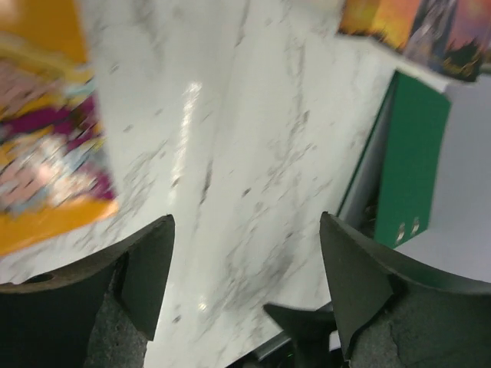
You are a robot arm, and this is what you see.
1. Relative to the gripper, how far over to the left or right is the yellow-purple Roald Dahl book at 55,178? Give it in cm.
10.3 cm left
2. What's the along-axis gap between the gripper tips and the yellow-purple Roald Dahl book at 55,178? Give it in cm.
2.4 cm
